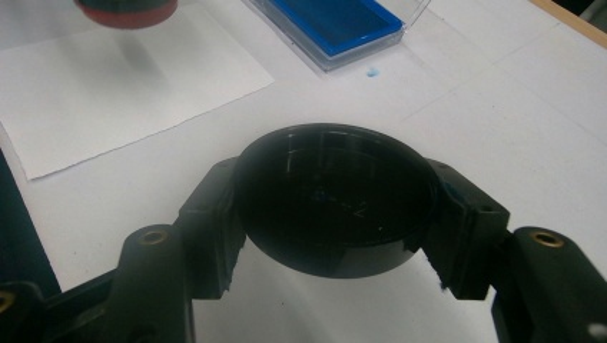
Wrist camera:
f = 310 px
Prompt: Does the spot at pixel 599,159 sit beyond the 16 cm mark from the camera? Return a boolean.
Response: true

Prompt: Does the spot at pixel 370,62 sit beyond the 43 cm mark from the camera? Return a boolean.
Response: false

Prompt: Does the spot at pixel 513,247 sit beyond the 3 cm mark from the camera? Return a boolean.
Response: true

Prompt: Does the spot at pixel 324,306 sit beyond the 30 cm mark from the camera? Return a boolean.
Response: false

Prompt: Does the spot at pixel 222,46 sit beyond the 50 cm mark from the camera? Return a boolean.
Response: false

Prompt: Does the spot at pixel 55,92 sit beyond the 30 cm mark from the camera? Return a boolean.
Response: false

